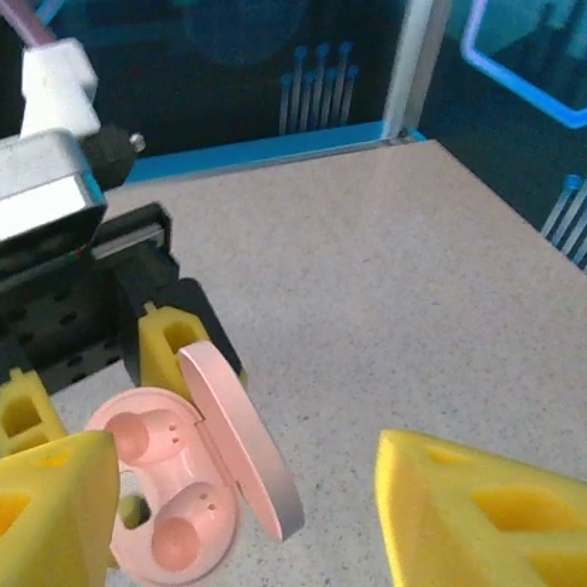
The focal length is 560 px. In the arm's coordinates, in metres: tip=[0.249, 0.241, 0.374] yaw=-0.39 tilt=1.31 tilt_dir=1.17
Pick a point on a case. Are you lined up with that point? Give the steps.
Case: at (166, 502)
Where the gripper would land, going straight down: below the image
Error right in the image ≈ -0.019 m
Error up in the image ≈ 0.025 m
Image right, in the arm's axes = (cos(yaw), sin(yaw)) = (cos(-0.39), sin(-0.39)) = (0.925, -0.380)
Image up, in the arm's axes = (-sin(yaw), cos(yaw)) = (0.380, 0.925)
Move = error right × image right + error up × image up = -0.019 × (0.925, -0.380) + 0.025 × (0.380, 0.925) = (-0.008, 0.030) m
Target = tip + move = (0.249, 0.241) + (-0.008, 0.030) = (0.241, 0.271) m
Length of the move = √((-0.008)² + 0.030²) = 0.031 m
Lined up (within 0.02 m)? 0.031 ≥ 0.02, so no
